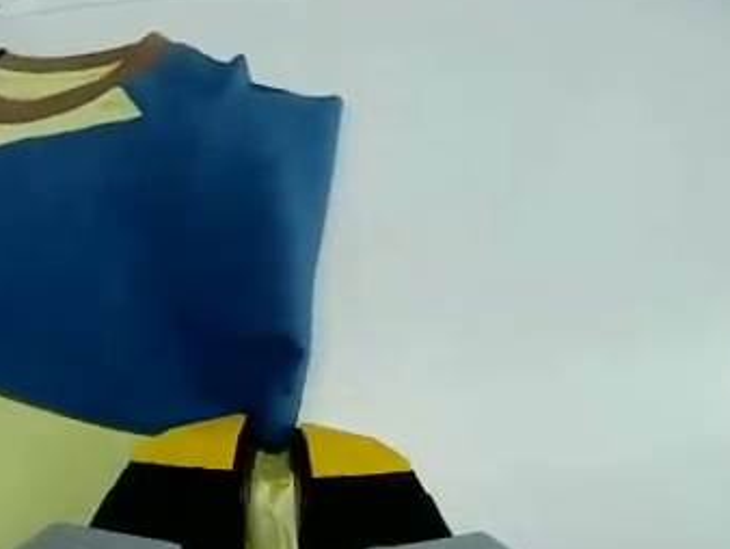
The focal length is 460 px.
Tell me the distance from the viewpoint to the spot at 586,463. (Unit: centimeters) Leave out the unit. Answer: 12.8
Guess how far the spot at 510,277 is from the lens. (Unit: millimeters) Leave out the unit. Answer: 161
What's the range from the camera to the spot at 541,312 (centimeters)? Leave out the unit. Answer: 15.5
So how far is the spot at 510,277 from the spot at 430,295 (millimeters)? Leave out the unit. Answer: 32
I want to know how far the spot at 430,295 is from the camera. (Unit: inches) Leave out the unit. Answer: 6.0
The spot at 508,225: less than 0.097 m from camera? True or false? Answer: False
